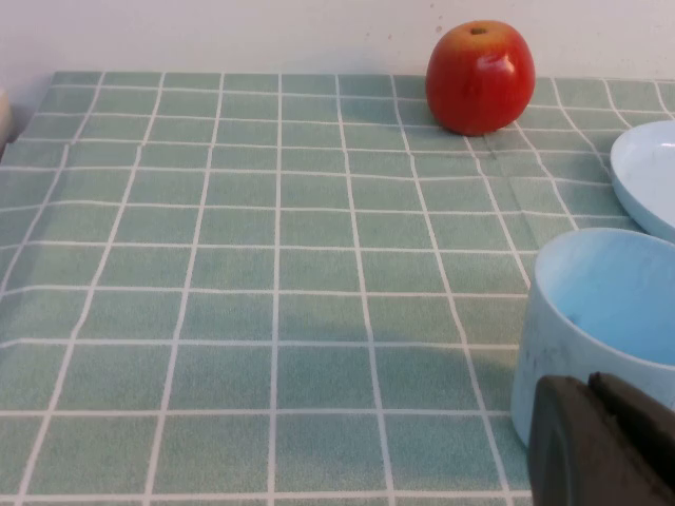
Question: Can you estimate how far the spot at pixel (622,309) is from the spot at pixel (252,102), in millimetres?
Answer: 364 millimetres

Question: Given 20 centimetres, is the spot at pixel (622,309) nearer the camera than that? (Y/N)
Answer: N

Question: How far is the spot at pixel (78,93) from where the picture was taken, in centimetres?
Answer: 55.0 centimetres

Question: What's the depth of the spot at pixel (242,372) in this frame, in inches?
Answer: 12.8 inches

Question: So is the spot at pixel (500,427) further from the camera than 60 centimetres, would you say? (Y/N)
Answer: N

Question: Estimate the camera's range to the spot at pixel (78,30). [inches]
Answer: 22.2 inches

